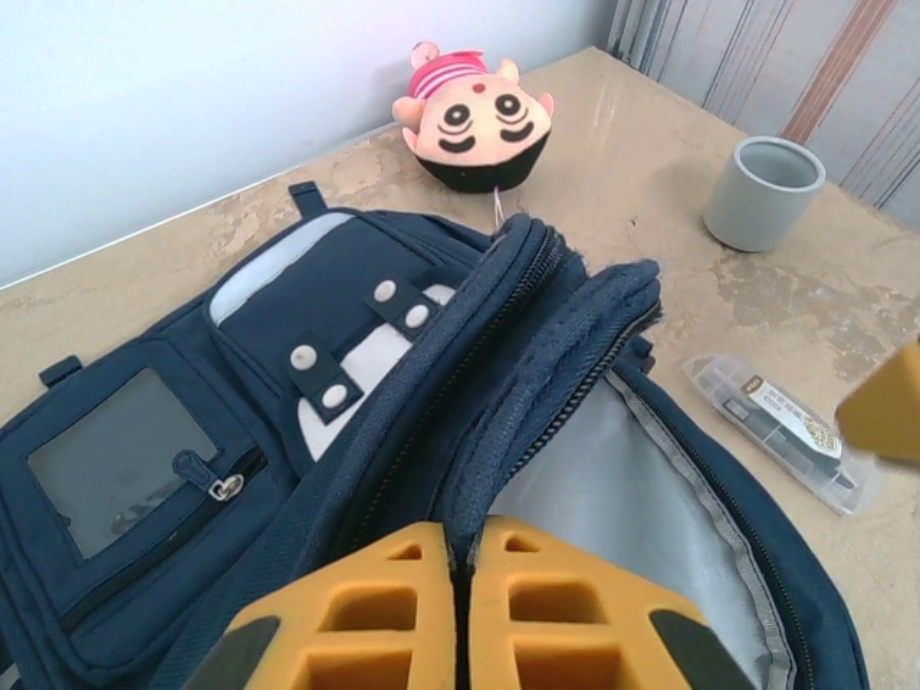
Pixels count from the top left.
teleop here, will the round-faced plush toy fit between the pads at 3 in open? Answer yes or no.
no

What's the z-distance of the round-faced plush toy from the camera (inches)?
18.4 in

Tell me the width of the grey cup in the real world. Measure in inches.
2.9 in

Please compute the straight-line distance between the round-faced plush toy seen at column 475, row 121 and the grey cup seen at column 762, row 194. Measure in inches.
9.6 in

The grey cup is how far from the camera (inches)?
17.8 in

